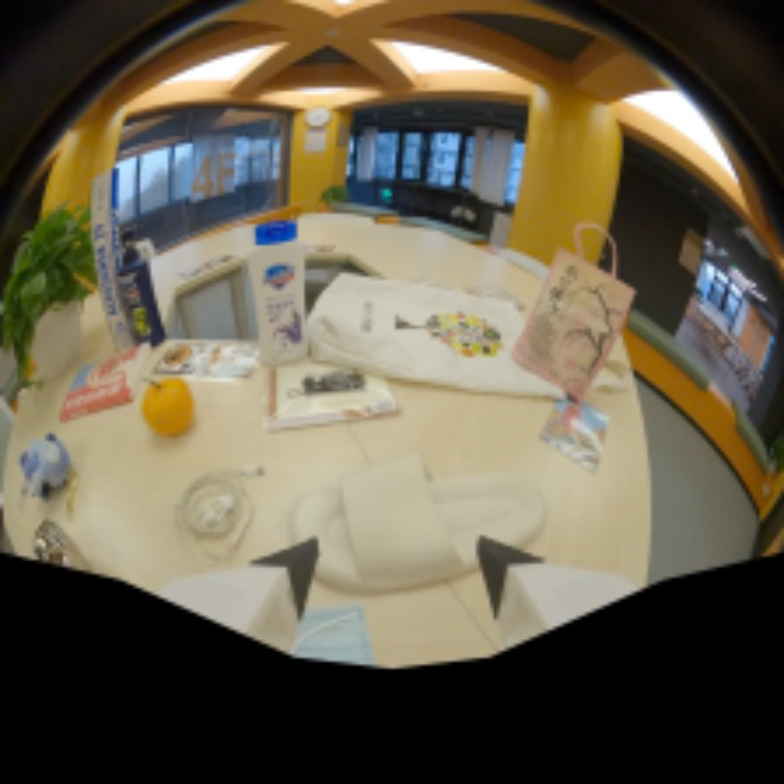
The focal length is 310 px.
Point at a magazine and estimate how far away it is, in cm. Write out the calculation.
Location: (327, 397)
Endpoints: (271, 398), (385, 384)
Apparent size = √((385 - 271)² + (398 - 384)²) = 115 px
Real size ≈ 15.2 cm
Distance = focal length · real size / apparent size = 310 · 15.2 / 115 = 41.0 cm
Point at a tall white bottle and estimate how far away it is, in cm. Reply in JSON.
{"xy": [281, 295], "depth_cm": 36.2}
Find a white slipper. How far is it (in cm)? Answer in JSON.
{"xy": [400, 519], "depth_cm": 23.1}
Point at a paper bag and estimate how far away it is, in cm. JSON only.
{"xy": [572, 323], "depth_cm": 41.7}
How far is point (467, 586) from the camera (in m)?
0.225
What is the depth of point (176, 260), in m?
0.866
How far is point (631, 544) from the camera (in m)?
0.245
